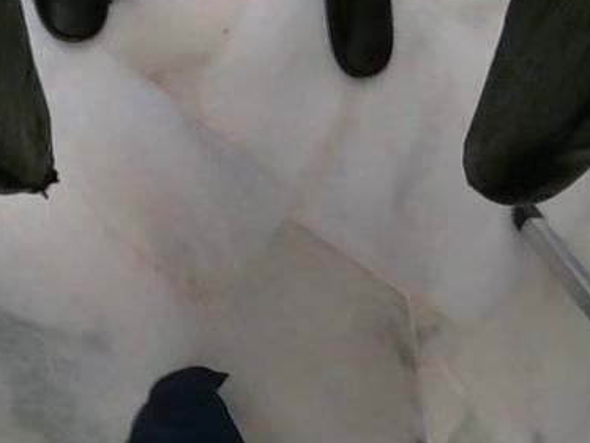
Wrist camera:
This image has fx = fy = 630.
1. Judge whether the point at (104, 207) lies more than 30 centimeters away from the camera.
yep
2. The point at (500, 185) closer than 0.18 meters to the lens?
yep
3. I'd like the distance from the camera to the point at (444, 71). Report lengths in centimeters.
That's 70.5 centimeters.
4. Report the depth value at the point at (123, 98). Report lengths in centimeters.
Maybe 60.5 centimeters.
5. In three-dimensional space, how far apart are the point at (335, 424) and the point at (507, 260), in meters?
About 0.276 meters apart.
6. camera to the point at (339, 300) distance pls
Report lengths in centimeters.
Estimated at 68.9 centimeters.
